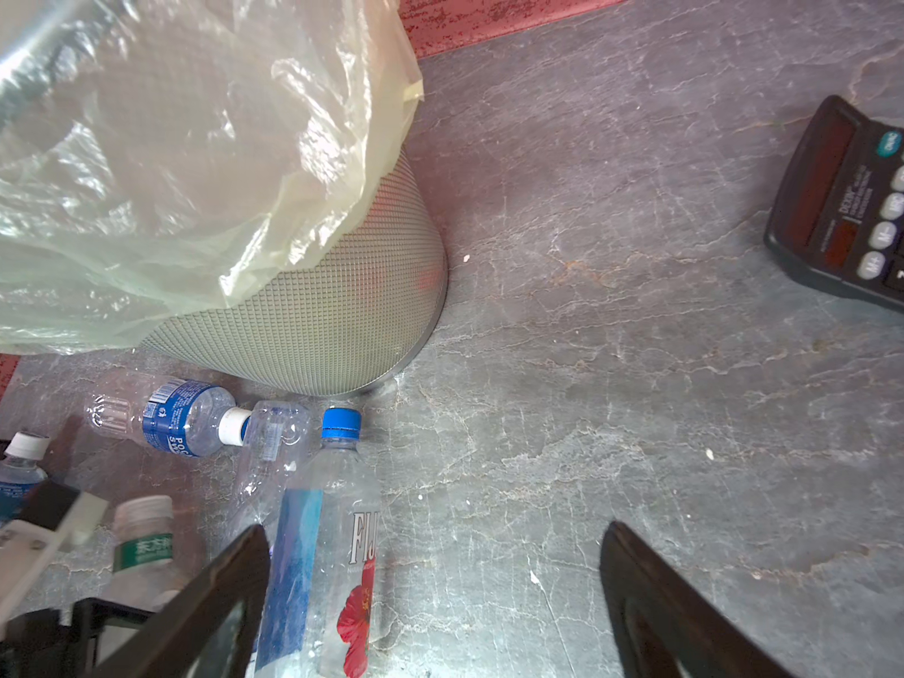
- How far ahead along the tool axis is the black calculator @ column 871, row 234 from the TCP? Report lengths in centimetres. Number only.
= 18.1
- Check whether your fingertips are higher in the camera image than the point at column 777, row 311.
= no
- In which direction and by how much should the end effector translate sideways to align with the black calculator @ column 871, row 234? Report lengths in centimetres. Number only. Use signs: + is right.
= 27.8
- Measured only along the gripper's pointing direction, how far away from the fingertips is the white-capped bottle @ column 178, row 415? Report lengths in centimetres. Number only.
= 20.5
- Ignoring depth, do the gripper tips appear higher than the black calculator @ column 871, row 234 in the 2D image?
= no
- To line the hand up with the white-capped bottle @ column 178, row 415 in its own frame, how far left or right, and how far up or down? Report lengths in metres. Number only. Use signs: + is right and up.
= (-0.224, -0.123)
